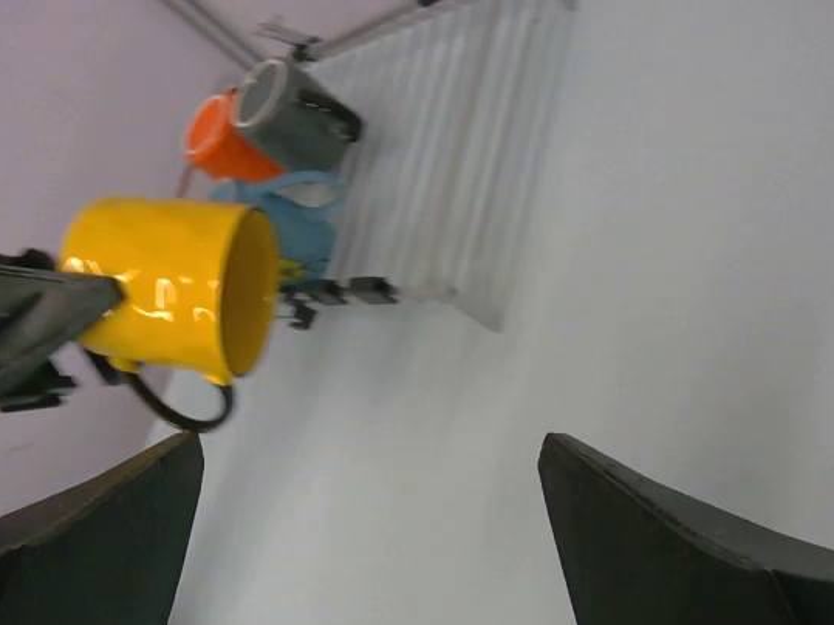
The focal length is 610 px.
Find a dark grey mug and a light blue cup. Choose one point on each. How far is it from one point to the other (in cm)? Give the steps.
Dark grey mug: at (283, 112), depth ~ 53.9 cm
Light blue cup: at (304, 232), depth ~ 53.5 cm
Offset across the image ~ 11.1 cm
Depth offset = 53.9 - 53.5 = 0.4 cm
Total distance = sqrt(offset across the image**2 + depth offset**2) = sqrt(11.1**2 + 0.4**2) = 11.1 cm
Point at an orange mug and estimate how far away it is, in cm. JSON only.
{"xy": [218, 150], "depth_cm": 59.9}
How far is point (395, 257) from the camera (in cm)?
55.1
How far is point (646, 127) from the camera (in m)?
0.422
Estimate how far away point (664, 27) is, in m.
0.437
